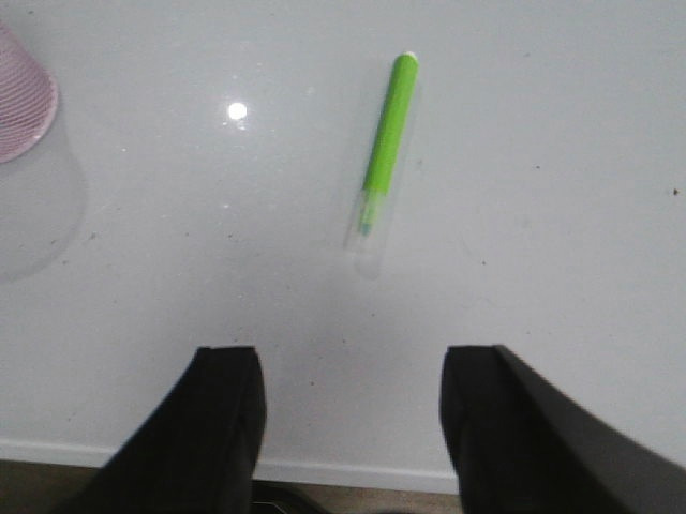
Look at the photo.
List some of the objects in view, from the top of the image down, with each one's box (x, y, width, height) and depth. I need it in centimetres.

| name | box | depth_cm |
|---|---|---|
| pink mesh cup | [0, 21, 58, 142] | 31.9 |
| green pen | [357, 52, 61, 186] | 32.7 |

